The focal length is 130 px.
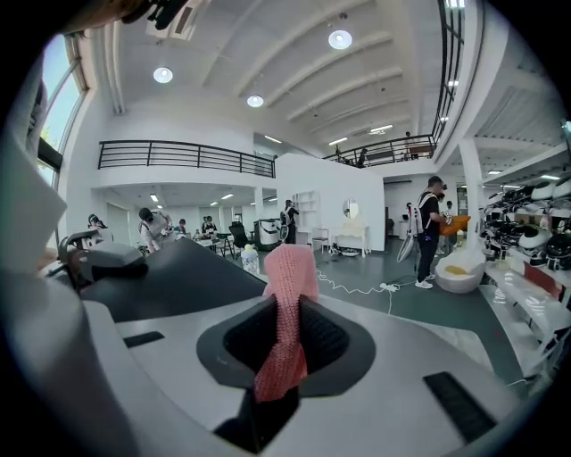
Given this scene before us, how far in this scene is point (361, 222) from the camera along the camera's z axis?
11.095ft

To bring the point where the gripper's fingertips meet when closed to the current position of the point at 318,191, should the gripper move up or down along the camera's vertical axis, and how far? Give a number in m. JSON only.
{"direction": "up", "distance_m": 1.253}

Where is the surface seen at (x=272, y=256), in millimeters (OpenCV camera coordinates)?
(-14, 22, 111)

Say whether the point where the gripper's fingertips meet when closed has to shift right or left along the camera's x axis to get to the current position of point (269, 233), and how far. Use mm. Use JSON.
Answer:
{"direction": "left", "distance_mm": 634}

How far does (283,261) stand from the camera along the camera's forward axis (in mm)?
107

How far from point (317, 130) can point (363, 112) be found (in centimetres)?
236.6

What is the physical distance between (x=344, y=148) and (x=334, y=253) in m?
4.78

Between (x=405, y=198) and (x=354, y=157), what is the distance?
2.50 meters

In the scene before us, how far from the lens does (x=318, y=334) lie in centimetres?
7.3

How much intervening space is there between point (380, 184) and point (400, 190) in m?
2.01

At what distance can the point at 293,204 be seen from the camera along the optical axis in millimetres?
4317

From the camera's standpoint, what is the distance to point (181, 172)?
3.14m

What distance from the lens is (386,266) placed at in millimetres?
2425

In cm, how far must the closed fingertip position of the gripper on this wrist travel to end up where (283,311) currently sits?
1.5

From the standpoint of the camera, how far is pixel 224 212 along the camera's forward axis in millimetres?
5557

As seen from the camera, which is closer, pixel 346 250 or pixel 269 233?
pixel 346 250

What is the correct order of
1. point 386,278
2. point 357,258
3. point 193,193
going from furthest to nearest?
point 193,193 > point 357,258 > point 386,278

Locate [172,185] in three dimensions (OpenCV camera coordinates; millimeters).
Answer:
(-3471, -1335, 3176)

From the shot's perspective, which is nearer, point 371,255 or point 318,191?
point 371,255

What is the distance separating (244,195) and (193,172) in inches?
86.21

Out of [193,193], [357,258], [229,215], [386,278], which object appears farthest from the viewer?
[229,215]

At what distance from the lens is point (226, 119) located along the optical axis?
383.1 cm

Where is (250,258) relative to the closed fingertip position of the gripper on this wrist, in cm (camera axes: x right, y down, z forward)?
(-19.0, 9.3, 56.0)

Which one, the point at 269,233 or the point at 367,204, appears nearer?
the point at 367,204

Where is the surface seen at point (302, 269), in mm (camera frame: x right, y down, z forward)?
(11, 32, 108)

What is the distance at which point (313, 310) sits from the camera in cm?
7.9

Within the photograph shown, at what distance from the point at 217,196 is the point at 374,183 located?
5.40 meters
